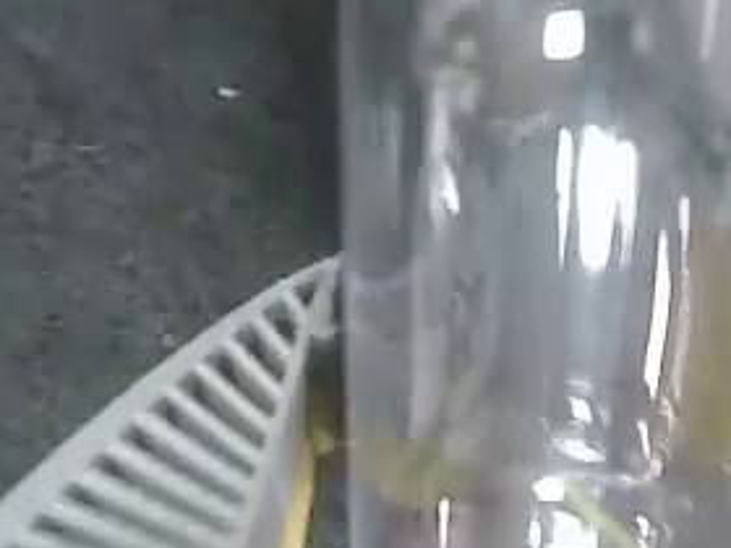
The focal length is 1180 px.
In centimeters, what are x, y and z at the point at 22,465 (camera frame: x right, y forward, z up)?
(-4.0, 15.1, -2.2)

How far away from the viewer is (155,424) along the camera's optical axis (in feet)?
0.350

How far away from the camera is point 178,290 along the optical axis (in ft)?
0.446

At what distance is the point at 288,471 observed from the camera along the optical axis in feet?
0.360

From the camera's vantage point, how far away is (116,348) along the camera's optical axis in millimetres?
141

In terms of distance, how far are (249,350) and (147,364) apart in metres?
0.029

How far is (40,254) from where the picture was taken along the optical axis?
0.134 metres

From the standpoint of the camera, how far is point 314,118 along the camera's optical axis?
124mm

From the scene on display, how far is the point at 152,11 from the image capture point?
0.388ft

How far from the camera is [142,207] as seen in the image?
5.13 inches

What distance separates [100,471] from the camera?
0.101 m

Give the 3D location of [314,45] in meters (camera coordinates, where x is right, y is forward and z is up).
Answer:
(-0.005, 0.119, 0.023)

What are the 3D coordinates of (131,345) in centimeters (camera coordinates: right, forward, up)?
(-2.6, 14.0, -0.8)
